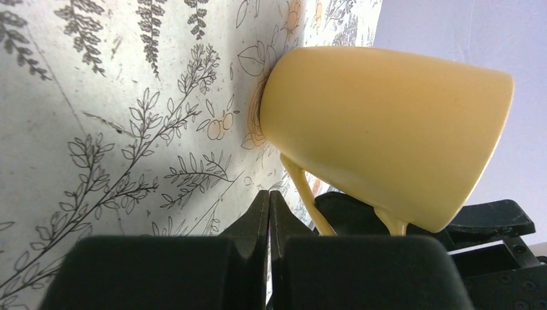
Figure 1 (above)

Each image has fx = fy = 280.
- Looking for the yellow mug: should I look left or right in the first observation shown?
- Right
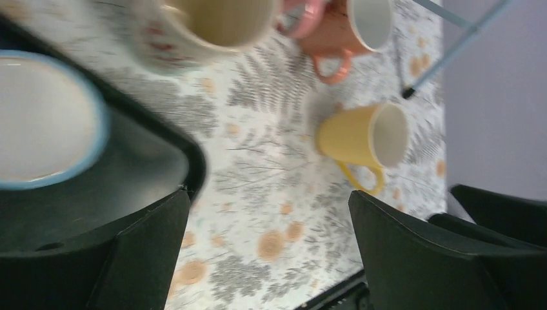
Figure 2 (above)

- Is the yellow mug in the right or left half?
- Right
